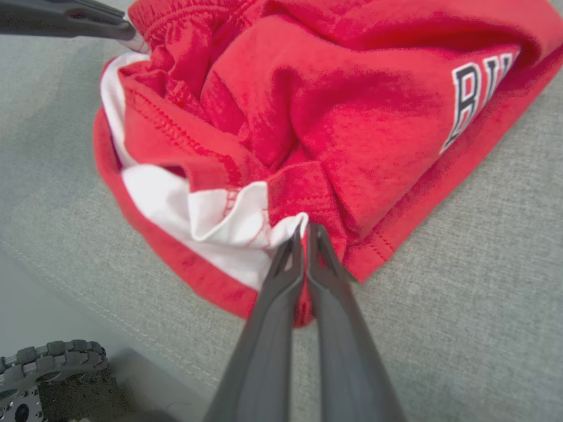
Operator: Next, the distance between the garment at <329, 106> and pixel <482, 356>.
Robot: Approximately 10.2cm.
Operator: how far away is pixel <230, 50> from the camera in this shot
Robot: Approximately 12.1cm.
